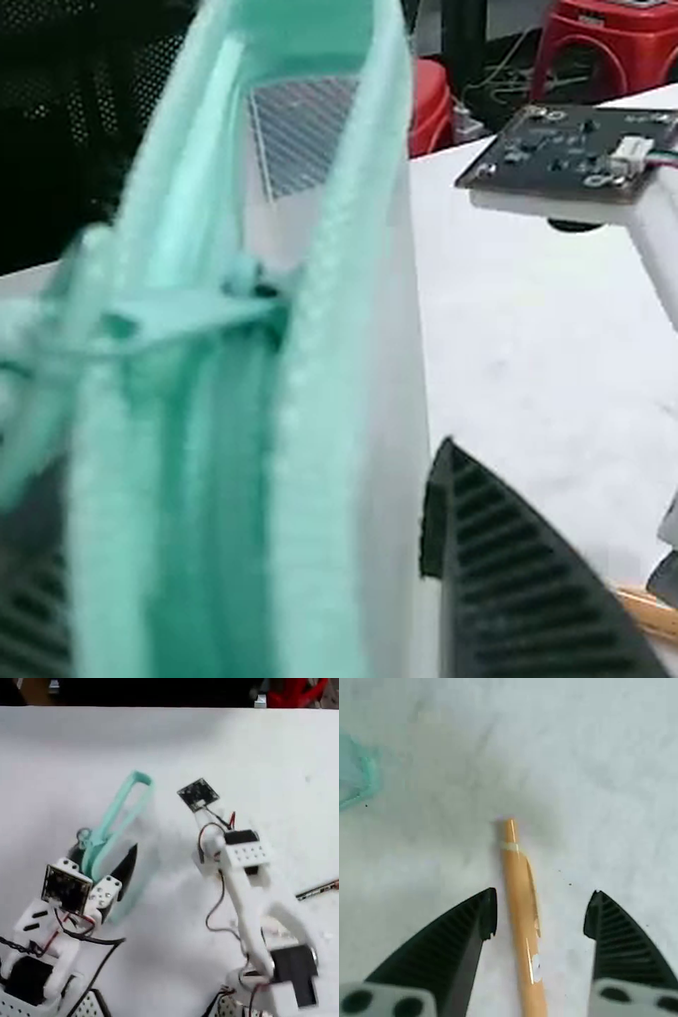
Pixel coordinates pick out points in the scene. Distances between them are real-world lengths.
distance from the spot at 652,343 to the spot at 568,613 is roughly 31.9cm
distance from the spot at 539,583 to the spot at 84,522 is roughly 5.1cm
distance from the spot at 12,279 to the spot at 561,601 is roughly 43.0cm
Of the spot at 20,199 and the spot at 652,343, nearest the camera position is the spot at 652,343.
